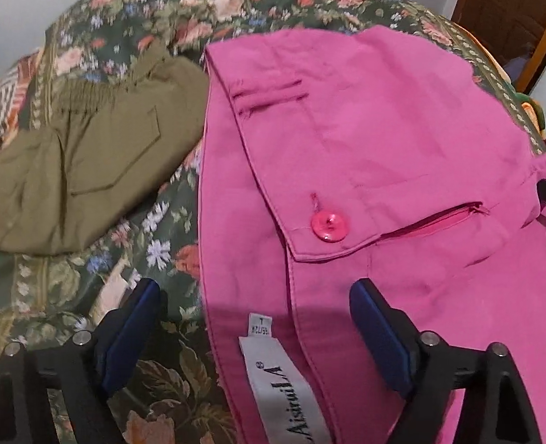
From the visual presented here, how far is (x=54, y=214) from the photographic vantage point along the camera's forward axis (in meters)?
0.195

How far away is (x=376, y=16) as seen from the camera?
272mm

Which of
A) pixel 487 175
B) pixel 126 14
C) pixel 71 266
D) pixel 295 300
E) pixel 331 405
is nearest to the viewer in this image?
pixel 331 405

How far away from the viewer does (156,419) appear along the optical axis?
0.095 meters

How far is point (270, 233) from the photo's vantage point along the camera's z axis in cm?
11.6

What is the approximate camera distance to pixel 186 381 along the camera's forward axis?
107mm

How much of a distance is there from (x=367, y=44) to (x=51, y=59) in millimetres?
441

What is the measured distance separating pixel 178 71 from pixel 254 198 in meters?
0.181

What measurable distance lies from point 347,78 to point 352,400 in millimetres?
193

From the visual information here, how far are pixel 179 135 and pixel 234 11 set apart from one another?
10.47 inches

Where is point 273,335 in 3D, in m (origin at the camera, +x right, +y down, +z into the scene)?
(0.001, 0.042, 0.096)

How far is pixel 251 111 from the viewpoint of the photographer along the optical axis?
0.149 m

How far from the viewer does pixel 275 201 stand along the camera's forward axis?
0.399 feet

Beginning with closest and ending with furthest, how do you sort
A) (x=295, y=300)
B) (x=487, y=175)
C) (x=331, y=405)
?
1. (x=331, y=405)
2. (x=295, y=300)
3. (x=487, y=175)

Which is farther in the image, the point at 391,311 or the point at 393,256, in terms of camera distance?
the point at 393,256

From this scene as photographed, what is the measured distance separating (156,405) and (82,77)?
382mm

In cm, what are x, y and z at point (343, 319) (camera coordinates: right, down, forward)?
(2.9, 3.9, 10.2)

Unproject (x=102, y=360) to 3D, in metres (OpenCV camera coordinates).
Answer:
(-0.047, 0.040, 0.059)

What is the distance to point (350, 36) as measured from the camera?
0.621ft

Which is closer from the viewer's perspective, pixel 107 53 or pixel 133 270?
pixel 133 270

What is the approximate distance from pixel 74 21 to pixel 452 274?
0.583 meters

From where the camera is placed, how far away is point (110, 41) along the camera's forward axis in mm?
286

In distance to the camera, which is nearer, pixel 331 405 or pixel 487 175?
pixel 331 405
